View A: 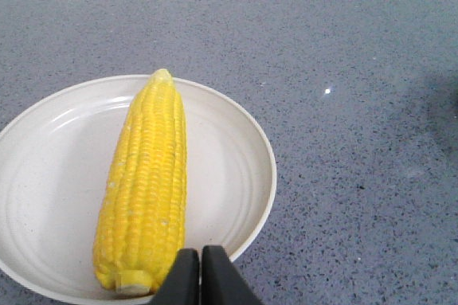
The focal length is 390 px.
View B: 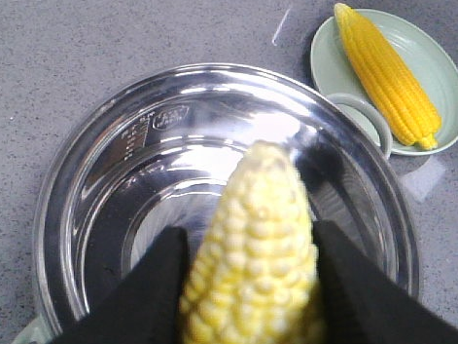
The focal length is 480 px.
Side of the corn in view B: right.
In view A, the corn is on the left.
